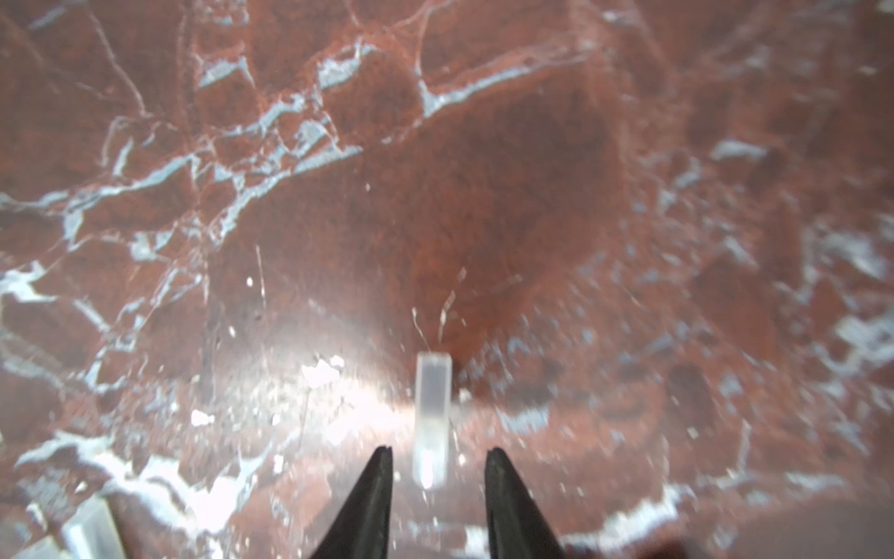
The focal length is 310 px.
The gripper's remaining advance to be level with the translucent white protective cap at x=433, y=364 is 2 cm.
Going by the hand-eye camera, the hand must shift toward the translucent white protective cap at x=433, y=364 up.
